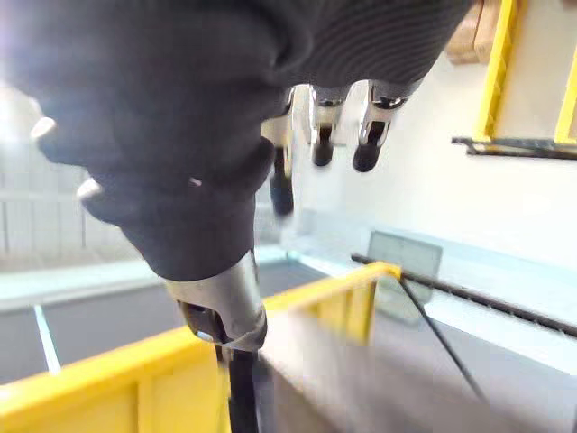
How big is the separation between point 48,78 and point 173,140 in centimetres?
1.8

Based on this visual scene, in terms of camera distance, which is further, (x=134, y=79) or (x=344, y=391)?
(x=344, y=391)

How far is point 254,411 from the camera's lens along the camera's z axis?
10.4 cm

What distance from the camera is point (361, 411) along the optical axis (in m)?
0.082

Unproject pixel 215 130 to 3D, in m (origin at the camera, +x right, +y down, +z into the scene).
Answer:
(-0.012, -0.017, 0.048)

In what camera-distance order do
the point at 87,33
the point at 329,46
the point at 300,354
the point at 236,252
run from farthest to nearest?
the point at 300,354 → the point at 236,252 → the point at 329,46 → the point at 87,33

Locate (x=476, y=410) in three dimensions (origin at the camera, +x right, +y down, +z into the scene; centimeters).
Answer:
(5.9, 5.7, 8.2)

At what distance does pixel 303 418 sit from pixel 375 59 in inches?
4.04

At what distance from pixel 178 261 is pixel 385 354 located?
0.242ft

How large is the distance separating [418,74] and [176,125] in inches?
2.49

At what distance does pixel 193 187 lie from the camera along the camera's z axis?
0.056 meters

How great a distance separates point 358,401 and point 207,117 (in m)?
0.087

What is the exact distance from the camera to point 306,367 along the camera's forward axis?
0.095 m

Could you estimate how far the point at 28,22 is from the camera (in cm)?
3.3

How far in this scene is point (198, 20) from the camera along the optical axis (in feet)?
0.116

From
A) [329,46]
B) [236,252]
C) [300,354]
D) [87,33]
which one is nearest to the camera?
[87,33]

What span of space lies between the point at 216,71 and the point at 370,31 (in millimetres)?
34

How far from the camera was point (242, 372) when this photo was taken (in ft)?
0.331

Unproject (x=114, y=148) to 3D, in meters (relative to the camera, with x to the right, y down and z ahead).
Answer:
(-0.028, -0.013, 0.045)

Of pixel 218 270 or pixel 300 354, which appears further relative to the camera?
pixel 300 354

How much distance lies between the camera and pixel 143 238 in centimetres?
6.5

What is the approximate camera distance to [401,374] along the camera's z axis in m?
0.092

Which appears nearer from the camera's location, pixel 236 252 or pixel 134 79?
pixel 134 79
